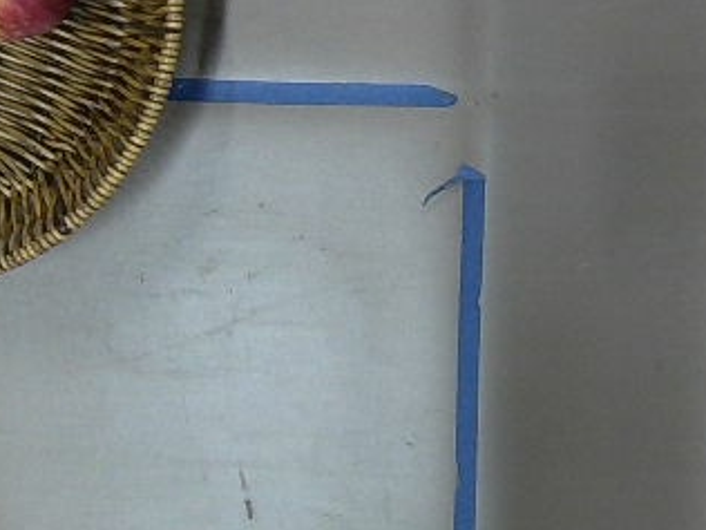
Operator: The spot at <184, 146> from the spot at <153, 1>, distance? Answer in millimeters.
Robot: 65 mm.
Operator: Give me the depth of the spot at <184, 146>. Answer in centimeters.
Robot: 46.7 cm.
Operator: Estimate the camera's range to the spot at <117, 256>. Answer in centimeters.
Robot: 47.9 cm.
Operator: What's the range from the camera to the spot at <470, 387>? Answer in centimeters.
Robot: 47.1 cm.
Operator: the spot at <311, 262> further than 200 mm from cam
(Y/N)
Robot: Y.
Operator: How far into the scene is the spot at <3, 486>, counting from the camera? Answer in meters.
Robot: 0.505 m.
